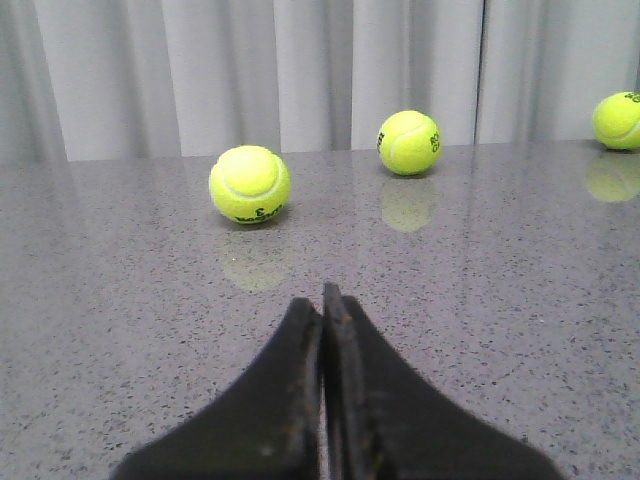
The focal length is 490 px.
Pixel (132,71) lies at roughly 0.64 m from the camera.
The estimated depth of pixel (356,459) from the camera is 0.07 m.
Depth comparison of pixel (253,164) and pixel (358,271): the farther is pixel (253,164).
